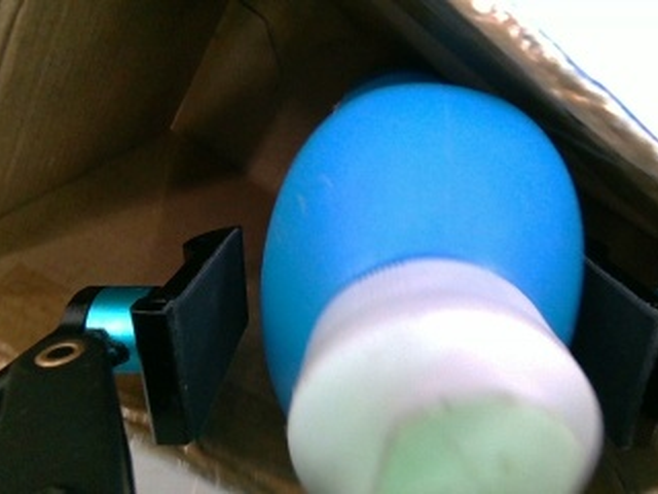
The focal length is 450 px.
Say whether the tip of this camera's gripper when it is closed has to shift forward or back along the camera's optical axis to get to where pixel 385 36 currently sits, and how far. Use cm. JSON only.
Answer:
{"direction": "forward", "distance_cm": 8.4}

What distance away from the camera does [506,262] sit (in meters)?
0.072

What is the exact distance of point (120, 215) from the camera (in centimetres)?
16.8

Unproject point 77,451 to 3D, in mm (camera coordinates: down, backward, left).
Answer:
(24, -53, 29)

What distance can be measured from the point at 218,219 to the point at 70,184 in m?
0.057

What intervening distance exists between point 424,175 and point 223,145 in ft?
0.577

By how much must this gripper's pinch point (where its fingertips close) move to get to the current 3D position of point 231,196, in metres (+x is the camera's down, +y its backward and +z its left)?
(-0.032, -0.103, 0.061)

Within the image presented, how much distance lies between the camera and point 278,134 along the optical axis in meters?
0.227

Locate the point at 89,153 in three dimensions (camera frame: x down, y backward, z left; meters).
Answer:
(-0.034, -0.166, 0.087)

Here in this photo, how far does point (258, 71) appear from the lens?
21.6 centimetres

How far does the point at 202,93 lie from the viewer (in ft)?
0.727

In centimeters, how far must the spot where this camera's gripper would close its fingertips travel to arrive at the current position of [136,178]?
12.6

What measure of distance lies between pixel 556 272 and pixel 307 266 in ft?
0.143

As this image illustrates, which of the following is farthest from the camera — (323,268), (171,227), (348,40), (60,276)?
(348,40)

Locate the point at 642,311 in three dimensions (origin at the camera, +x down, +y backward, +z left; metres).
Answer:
(0.011, -0.075, -0.055)

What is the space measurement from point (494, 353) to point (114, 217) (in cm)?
15.1

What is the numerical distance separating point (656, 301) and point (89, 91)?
0.523 ft

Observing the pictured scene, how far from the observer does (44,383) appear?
64mm

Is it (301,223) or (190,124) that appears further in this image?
(190,124)

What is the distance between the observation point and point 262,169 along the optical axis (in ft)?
0.766

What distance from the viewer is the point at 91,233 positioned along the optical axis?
154 millimetres

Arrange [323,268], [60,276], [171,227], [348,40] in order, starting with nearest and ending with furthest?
[323,268]
[60,276]
[171,227]
[348,40]

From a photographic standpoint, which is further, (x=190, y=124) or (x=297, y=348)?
(x=190, y=124)

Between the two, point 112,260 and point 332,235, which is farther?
point 112,260

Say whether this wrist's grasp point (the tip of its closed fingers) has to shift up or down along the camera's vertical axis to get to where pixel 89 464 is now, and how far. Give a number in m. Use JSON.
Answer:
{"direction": "down", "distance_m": 0.017}

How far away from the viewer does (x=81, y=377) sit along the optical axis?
0.213ft

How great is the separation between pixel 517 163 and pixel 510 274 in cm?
2.1
